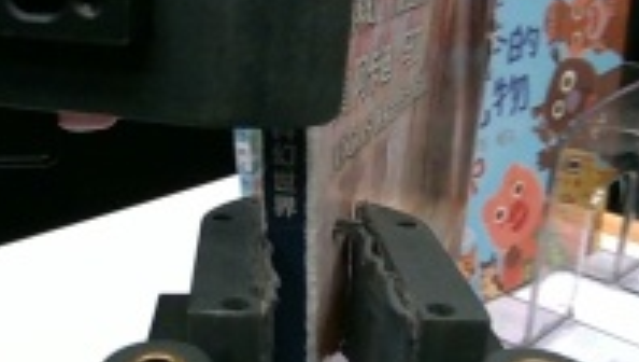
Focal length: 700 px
Looking at the spot at pixel column 301, row 250 and the spot at pixel column 543, row 189, what sits nearer the lens is the spot at pixel column 301, row 250.
Looking at the spot at pixel column 166, row 347 and the spot at pixel column 534, row 195, what sits nearer the lens is the spot at pixel column 166, row 347.
Looking at the spot at pixel column 534, row 176 and the spot at pixel column 285, row 244, what sits nearer the lens is the spot at pixel column 285, row 244.
The z-distance from the camera to the spot at pixel column 621, row 360 is 36.0 centimeters.
